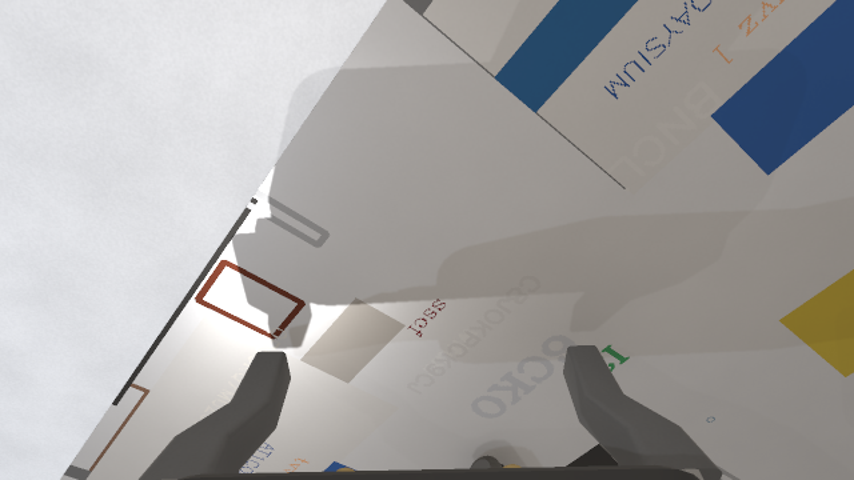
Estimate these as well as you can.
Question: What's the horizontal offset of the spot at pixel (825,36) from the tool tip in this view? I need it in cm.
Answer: Right by 9 centimetres.

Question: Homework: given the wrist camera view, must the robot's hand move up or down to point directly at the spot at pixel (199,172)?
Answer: Up.

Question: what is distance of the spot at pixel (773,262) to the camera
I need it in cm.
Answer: 15 centimetres.

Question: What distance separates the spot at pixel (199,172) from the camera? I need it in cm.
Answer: 13 centimetres.

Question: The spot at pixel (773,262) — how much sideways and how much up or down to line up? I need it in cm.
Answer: Right by 10 centimetres, up by 3 centimetres.

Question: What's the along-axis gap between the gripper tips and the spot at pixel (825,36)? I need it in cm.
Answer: 1 centimetre.

